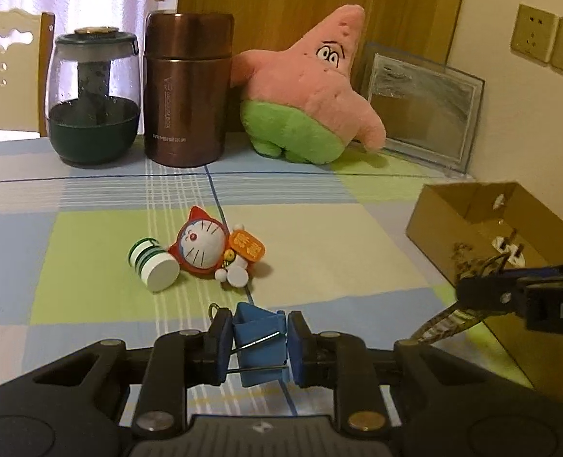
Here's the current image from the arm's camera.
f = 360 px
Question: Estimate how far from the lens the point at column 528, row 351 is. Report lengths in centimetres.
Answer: approximately 24.6 cm

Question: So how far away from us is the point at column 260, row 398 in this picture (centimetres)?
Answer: approximately 21.5 cm

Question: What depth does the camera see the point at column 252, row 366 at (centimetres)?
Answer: approximately 13.4 cm

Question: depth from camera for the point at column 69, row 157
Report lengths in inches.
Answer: approximately 15.0 in

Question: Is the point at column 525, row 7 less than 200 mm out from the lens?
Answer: no

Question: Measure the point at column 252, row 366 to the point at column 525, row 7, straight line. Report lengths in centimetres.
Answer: approximately 64.5 cm

